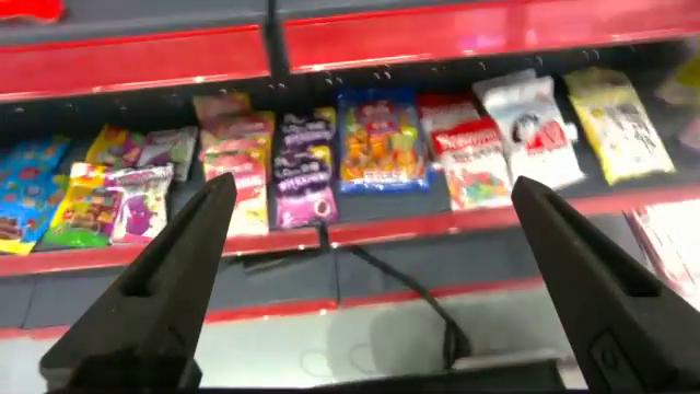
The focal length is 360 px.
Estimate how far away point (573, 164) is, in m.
0.66
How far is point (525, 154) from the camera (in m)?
0.65
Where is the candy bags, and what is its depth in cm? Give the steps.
Position in the image: (377, 142)
Edge pixels: (339, 141), (423, 140)
Span in the image = sqrt((423 - 339)^2 + (141 - 140)^2) = 84 px
Real span: about 15.6 cm
Distance = focal length * real span / span in the image = 360 * 15.6 / 84 = 66.9 cm
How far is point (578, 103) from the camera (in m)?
0.70
